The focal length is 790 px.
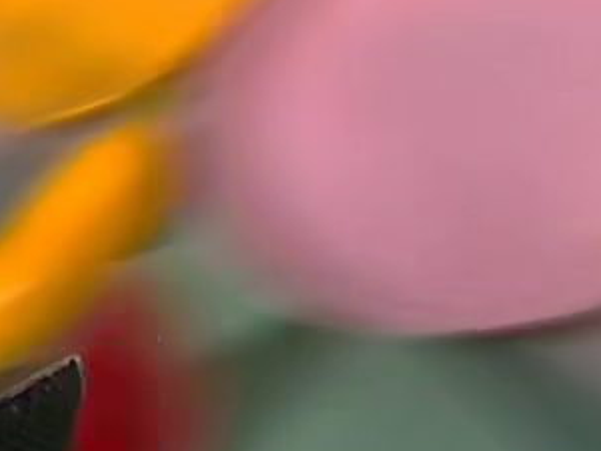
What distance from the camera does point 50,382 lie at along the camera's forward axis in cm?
9.1

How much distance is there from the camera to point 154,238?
0.966 ft

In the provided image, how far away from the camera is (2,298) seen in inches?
10.62

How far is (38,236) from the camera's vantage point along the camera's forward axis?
0.276 metres

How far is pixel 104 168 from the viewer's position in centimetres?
28.4
